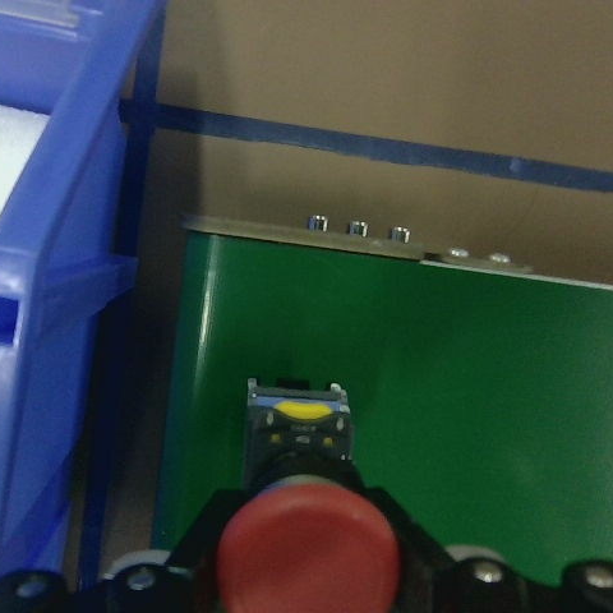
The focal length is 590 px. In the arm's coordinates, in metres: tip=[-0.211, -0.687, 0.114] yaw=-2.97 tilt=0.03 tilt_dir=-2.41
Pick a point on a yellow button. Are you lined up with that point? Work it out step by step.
Yellow button: pixel (305, 411)
Spot straight below the gripper: (297, 521)
Offset right in the picture: about 0.004 m
Offset up in the picture: about 0.027 m
Picture right, in the arm's axes = (cos(yaw), sin(yaw)) = (cos(-2.97), sin(-2.97)) = (-0.985, -0.171)
Picture up, in the arm's axes = (-sin(yaw), cos(yaw)) = (0.171, -0.985)
Move = offset right * picture right + offset up * picture up = 0.004 * (-0.985, -0.171) + 0.027 * (0.171, -0.985) = (0.001, -0.027) m
Target = tip + move = (-0.211, -0.687) + (0.001, -0.027) = (-0.210, -0.714) m
Length of the move = sqrt(0.001^2 + (-0.027)^2) = 0.027 m
Lined up (within 0.02 m)? 0.027 >= 0.02, so no
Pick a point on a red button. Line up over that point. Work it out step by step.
Red button: pixel (312, 548)
Spot straight below the gripper: (297, 521)
Offset right in the picture: about 0.000 m
Offset up in the picture: about 0.012 m, ignoring height (the point only appears below the landing spot because of the viewpoint)
Picture right, in the arm's axes = (cos(yaw), sin(yaw)) = (cos(-2.97), sin(-2.97)) = (-0.985, -0.171)
Picture up, in the arm's axes = (-sin(yaw), cos(yaw)) = (0.171, -0.985)
Move = offset right * picture right + offset up * picture up = 0.000 * (-0.985, -0.171) + 0.012 * (0.171, -0.985) = (0.002, -0.012) m
Target = tip + move = (-0.211, -0.687) + (0.002, -0.012) = (-0.209, -0.699) m
Length of the move = sqrt(0.002^2 + (-0.012)^2) = 0.012 m
Lined up to begin with (within 0.02 m)? 0.012 < 0.02, so yes
